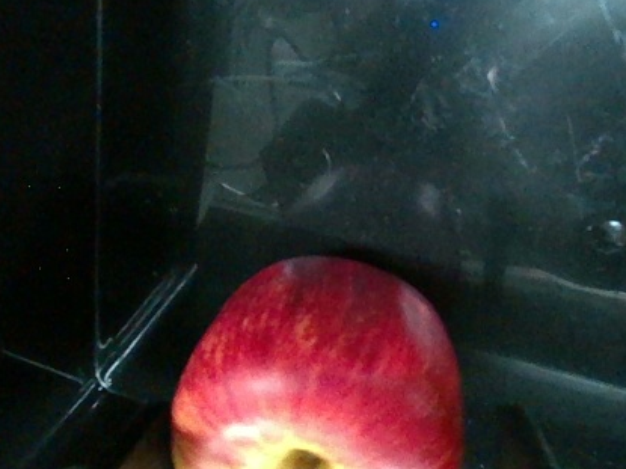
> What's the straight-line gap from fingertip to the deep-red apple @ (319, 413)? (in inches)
Approximately 1.9 inches
